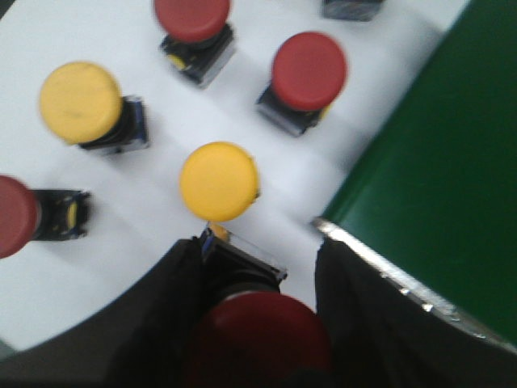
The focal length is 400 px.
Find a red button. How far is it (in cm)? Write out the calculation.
Location: (309, 64)
Opposite edges: (308, 31), (308, 110)
Size in the image = 110 - 31 = 79 px
Actual size ≈ 3.8 cm
Depth = focal length × actual size / size in the image = 400 × 3.8 / 79 = 19.2 cm
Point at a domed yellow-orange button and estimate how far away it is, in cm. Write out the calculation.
Location: (79, 96)
Opposite edges: (52, 73), (109, 130)
Size in the image = √((109 - 52)² + (130 - 73)²) = 81 px
Actual size ≈ 3.7 cm
Depth = focal length × actual size / size in the image = 400 × 3.7 / 81 = 18.3 cm
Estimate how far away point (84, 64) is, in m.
0.19
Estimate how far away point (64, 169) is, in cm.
25.8
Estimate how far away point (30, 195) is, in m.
0.19
